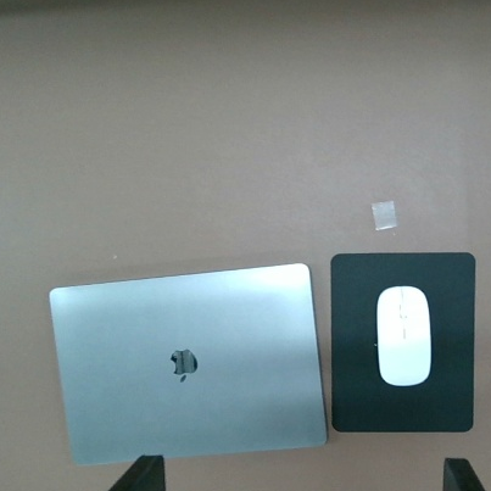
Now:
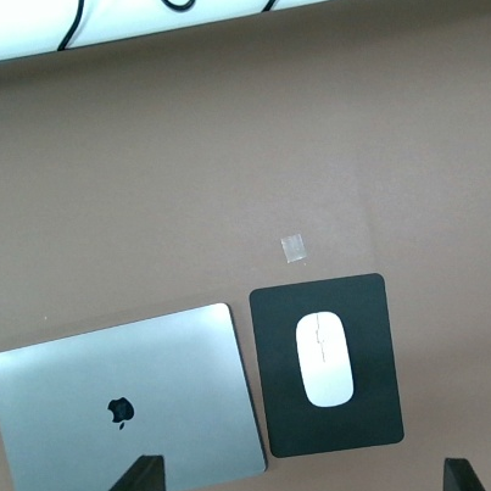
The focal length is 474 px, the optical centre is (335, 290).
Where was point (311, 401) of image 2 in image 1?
[383, 377]
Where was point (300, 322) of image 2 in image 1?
[382, 294]
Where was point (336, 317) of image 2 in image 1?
[422, 293]
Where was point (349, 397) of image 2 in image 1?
[423, 379]
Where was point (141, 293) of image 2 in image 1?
[218, 243]
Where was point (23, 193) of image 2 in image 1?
[106, 122]
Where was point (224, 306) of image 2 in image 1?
[305, 267]
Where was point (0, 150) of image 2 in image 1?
[86, 74]
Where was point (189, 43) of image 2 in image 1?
out of view
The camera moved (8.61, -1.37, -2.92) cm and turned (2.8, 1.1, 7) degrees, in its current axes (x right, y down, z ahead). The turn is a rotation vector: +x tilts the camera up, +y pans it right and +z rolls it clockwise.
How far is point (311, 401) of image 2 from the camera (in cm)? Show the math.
Match in image 1: (383, 377)
Lens distortion: small
With the camera's turn undone = (383, 377) rotated by (-2.8, -1.1, -7) degrees = (386, 395)
Shift in x = 386 - 311 = 75 px
Pixels from centre = 386 - 335 = 51 px
Depth = (focal length * move right - pixels from centre * move ahead) / shift = (474 * 8.61 - 51 * (-2.92)) / 75 = (4081.14 - (-148.92)) / 75 = 4230.06 / 75 = 56.4 cm
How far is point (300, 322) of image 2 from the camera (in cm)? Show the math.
Match in image 1: (382, 294)
Lens distortion: small
With the camera's turn undone = (382, 294) rotated by (-2.8, -1.1, -7) degrees = (374, 312)
Shift in x = 374 - 300 = 74 px
Pixels from centre = 374 - 335 = 39 px
Depth = (focal length * move right - pixels from centre * move ahead) / shift = (474 * 8.61 - 39 * (-2.92)) / 74 = (4081.14 - (-113.88)) / 74 = 4195.02 / 74 = 56.7 cm
